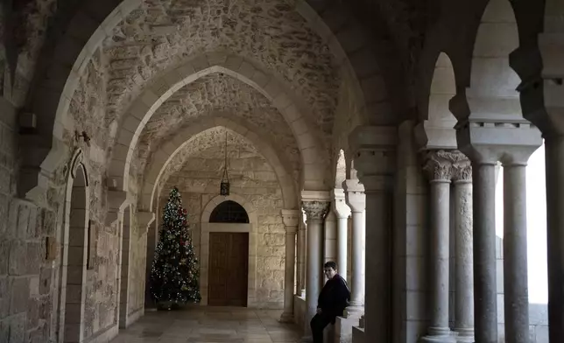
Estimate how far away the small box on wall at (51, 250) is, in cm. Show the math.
Opposite edges: (51, 236), (51, 260)
Real size ≈ 19.9 cm
Size in pixels = 260 - 236 = 24 px
Focal length ≈ 670 px
Depth = focal length × real size / size in pixels = 670 × 19.9 / 24 = 555.5 cm
